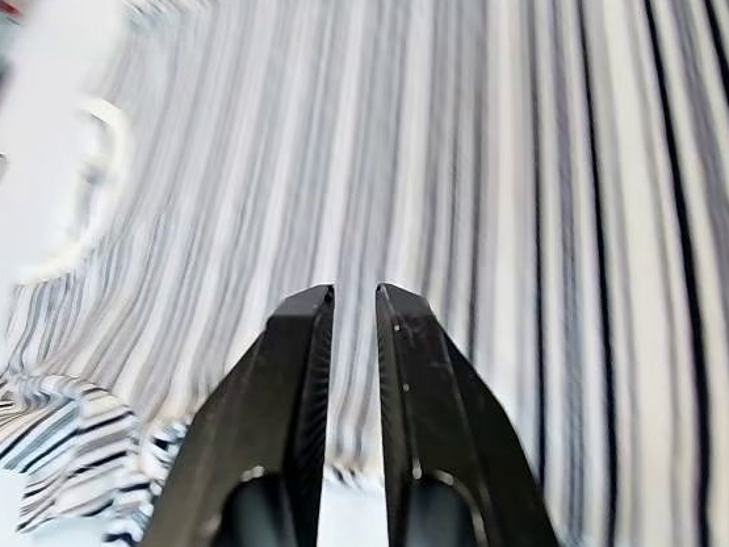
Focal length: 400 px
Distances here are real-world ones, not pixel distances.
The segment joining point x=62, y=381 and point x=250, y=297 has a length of 5.8 inches.
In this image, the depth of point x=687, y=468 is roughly 4.2 inches.
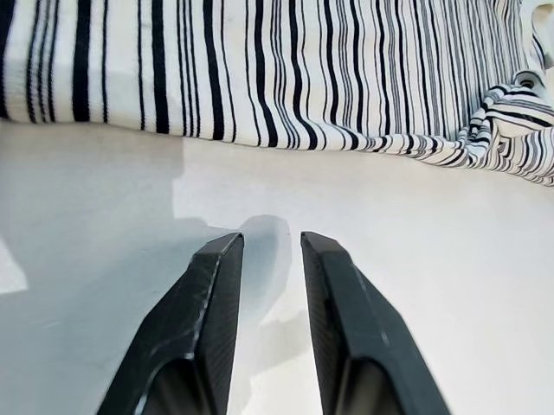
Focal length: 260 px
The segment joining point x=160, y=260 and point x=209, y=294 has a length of 1.8 inches.
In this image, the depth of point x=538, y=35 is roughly 10.3 inches.
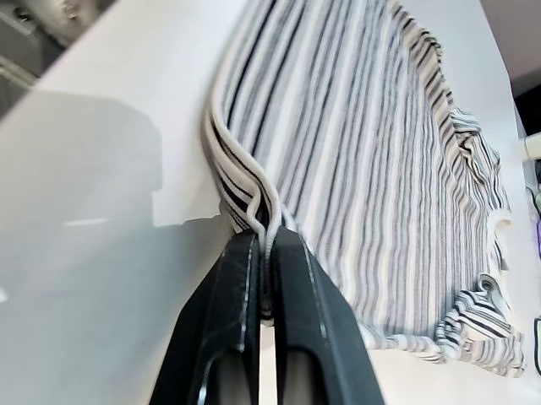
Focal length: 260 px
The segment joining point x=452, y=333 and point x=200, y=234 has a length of 8.8 inches.
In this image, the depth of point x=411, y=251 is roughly 8.1 inches.
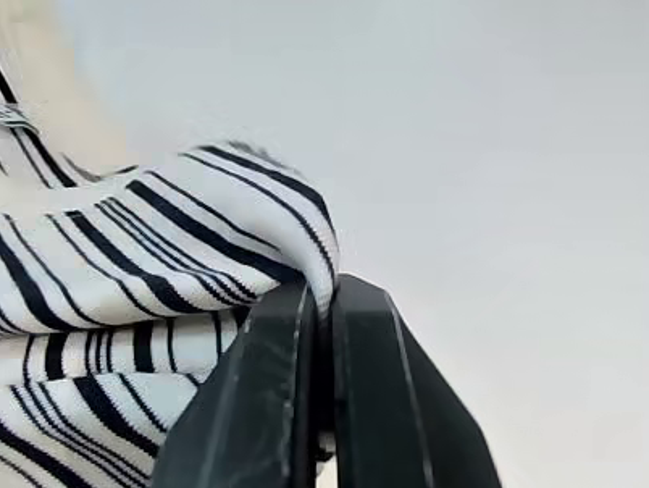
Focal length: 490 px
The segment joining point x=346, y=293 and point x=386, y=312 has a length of 0.4 inches.
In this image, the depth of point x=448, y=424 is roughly 2.4 inches.
